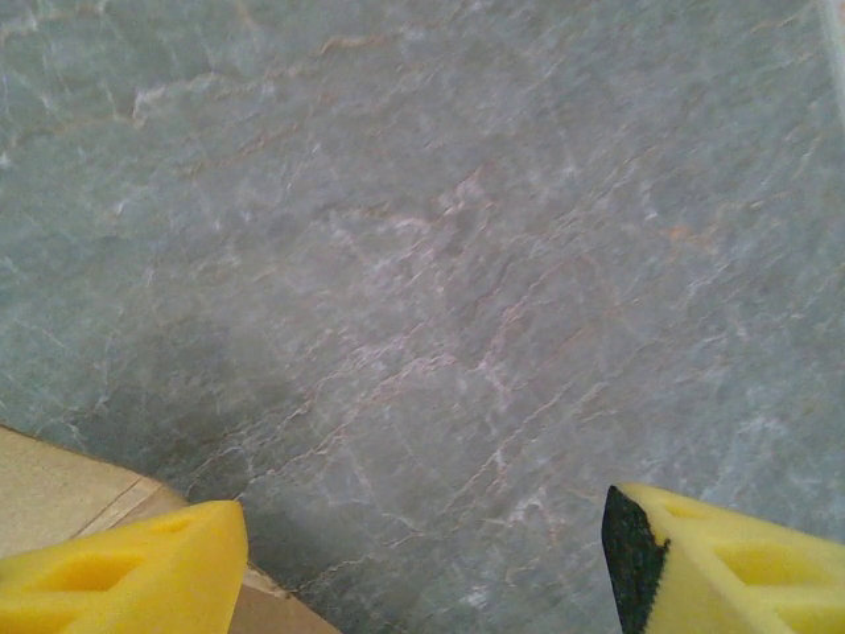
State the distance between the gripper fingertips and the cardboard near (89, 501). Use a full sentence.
Distance from the claw tips to the cardboard is estimated at 7.2 centimetres.

